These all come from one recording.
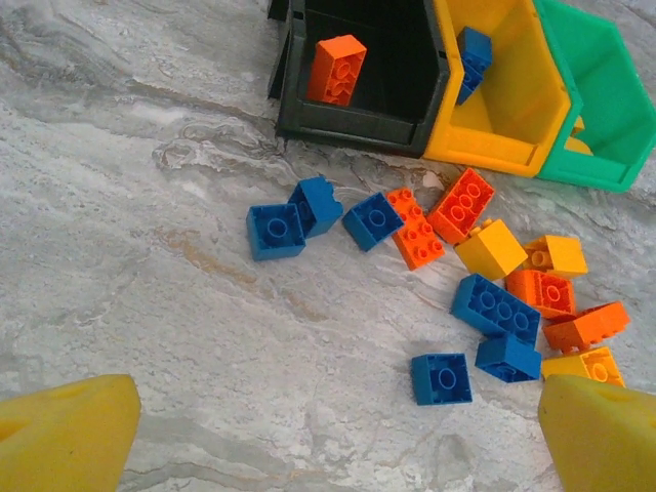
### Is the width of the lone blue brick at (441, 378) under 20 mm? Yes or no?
no

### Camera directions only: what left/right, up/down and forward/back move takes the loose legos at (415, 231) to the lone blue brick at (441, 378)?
right by 10 mm; down by 102 mm; back by 39 mm

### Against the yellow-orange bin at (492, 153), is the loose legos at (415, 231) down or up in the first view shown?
down

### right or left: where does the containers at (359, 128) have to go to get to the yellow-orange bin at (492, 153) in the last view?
right

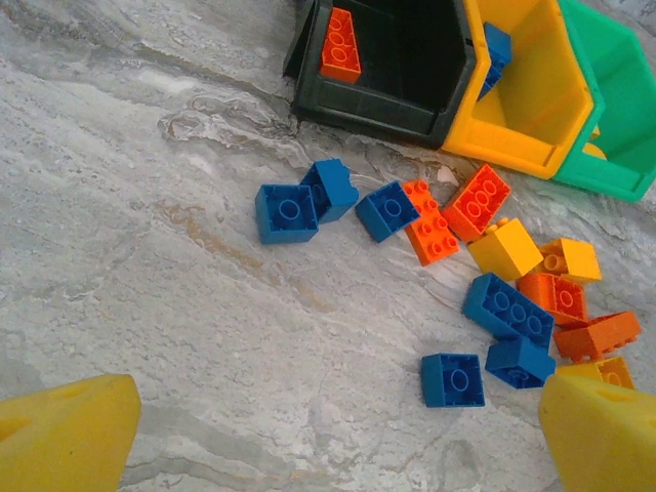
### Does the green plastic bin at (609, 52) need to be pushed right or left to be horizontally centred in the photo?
left

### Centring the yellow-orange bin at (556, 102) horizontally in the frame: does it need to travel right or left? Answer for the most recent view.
left

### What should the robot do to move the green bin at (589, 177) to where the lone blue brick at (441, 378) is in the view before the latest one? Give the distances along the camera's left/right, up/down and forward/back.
left by 172 mm; down by 156 mm; back by 109 mm

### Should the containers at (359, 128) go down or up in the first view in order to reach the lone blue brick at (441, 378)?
down

